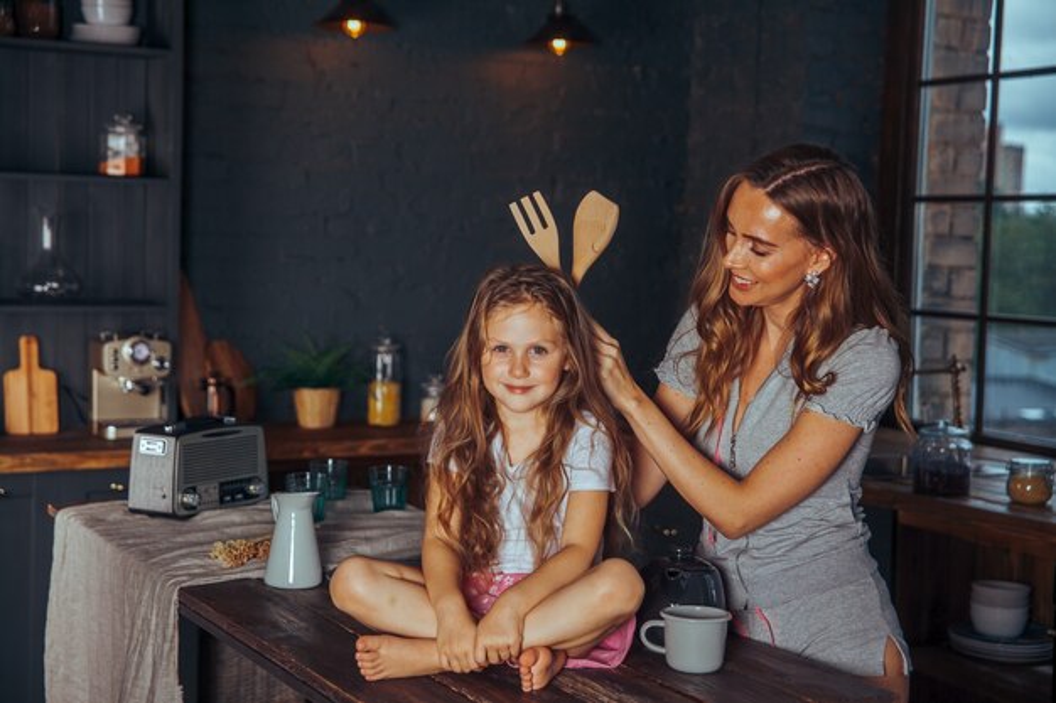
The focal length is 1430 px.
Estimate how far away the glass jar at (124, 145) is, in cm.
440.2
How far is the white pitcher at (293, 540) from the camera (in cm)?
248.6
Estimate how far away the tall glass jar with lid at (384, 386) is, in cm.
496.9
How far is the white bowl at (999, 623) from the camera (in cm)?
408.6
